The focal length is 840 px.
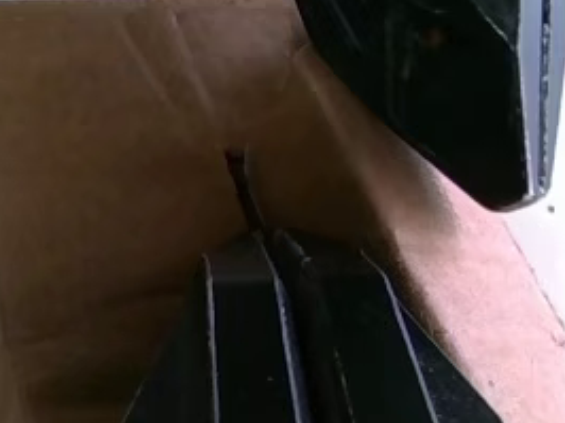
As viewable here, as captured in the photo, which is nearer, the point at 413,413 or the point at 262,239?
the point at 413,413

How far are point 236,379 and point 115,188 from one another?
3.9 cm

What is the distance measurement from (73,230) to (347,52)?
3.9cm

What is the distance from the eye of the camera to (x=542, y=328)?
0.101 metres

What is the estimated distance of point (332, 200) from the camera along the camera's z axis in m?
0.104

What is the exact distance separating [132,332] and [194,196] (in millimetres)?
21

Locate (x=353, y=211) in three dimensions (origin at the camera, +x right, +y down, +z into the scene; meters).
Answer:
(0.008, 0.000, 0.102)

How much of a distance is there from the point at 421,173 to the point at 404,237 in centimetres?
1.3

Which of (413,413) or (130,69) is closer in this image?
(413,413)

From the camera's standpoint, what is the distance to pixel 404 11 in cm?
9.7

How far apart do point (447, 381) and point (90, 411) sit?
3.5 cm

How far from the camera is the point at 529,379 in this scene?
0.095 metres

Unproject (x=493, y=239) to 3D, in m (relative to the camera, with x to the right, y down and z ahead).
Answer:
(0.026, 0.004, 0.108)

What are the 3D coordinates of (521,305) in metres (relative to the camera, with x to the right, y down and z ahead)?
(0.028, 0.011, 0.102)

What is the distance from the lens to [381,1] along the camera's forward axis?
0.098 metres

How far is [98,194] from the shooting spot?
9.9 cm

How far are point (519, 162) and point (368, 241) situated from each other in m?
0.019

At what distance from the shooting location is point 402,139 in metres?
0.103

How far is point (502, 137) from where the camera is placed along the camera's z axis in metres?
0.094

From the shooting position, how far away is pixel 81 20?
112 mm
